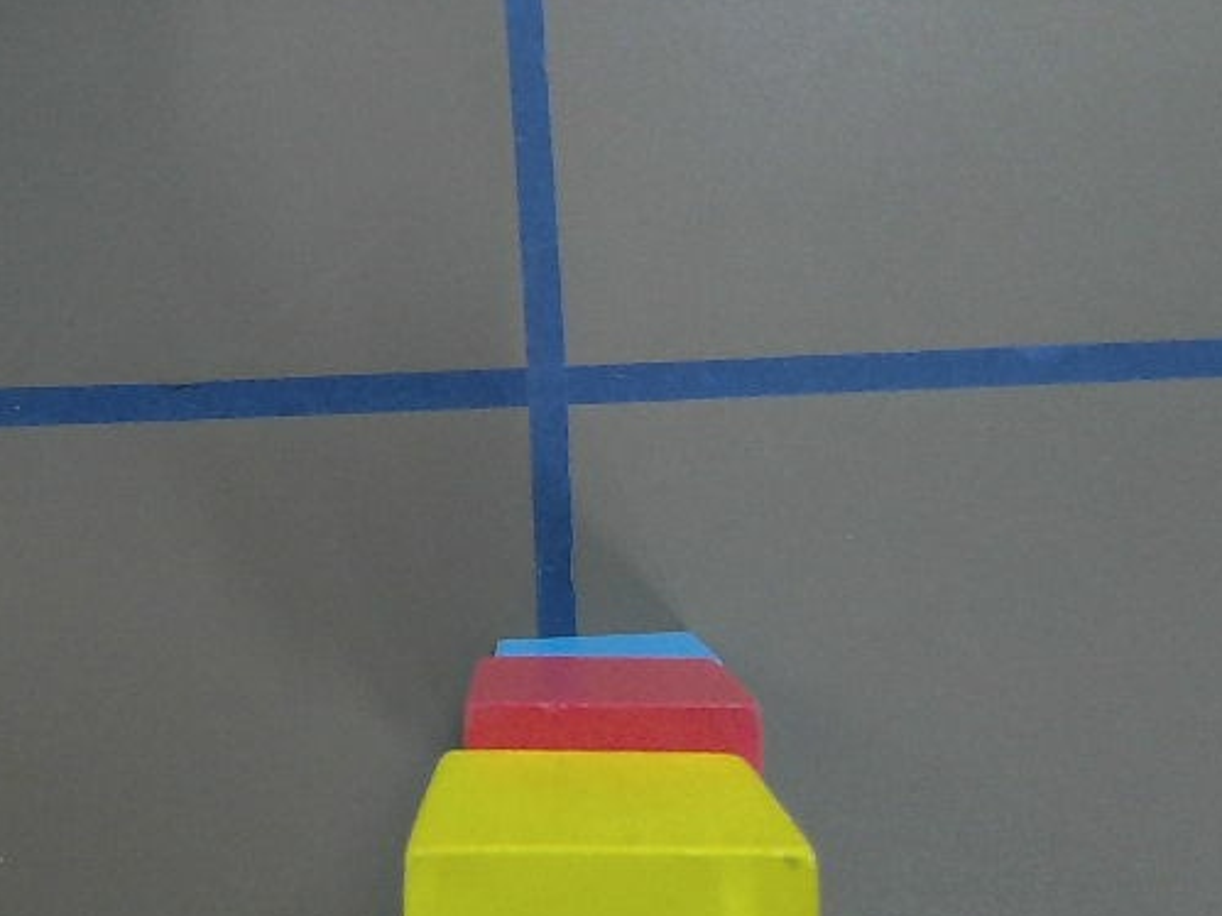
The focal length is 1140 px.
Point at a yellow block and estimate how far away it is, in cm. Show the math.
Location: (542, 851)
Endpoints: (410, 849), (811, 849)
Size in pixels = 811 - 410 = 401 px
Real size ≈ 5.5 cm
Distance = focal length · real size / size in pixels = 1140 · 5.5 / 401 = 15.6 cm
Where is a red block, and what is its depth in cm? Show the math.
Location: (542, 704)
Endpoints: (469, 694), (760, 717)
Size in pixels = √((760 - 469)² + (717 - 694)²) = 292 px
Real size ≈ 5.4 cm
Distance = focal length · real size / size in pixels = 1140 · 5.4 / 292 = 21.1 cm
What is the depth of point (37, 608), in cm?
29.1
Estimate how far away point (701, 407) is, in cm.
29.3
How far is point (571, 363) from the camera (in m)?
0.294
